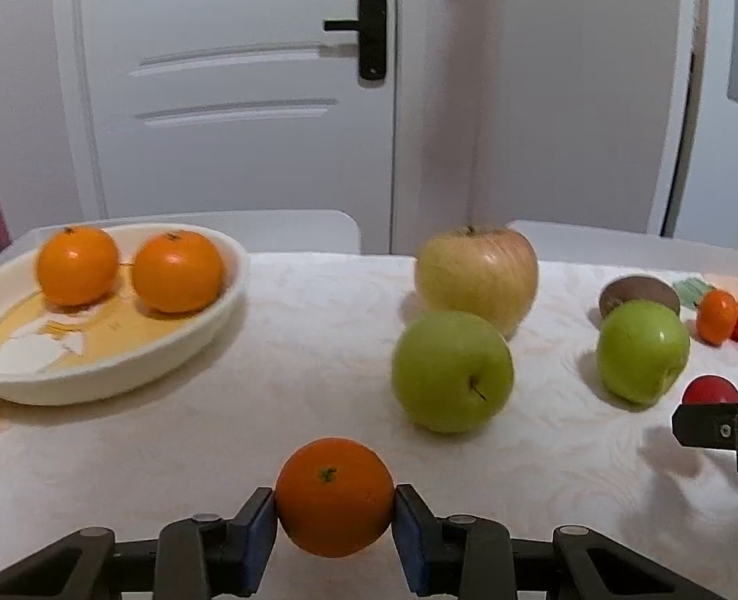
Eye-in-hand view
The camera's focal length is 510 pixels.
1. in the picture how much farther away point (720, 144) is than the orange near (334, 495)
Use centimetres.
28.5cm
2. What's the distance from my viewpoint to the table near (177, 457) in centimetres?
20.6cm
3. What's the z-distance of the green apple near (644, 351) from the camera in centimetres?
23.2cm
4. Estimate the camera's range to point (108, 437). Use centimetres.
21.4cm
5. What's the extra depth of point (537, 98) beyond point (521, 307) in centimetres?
48.5cm
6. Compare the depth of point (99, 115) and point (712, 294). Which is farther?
point (99, 115)
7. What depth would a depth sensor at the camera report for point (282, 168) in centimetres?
123.1cm
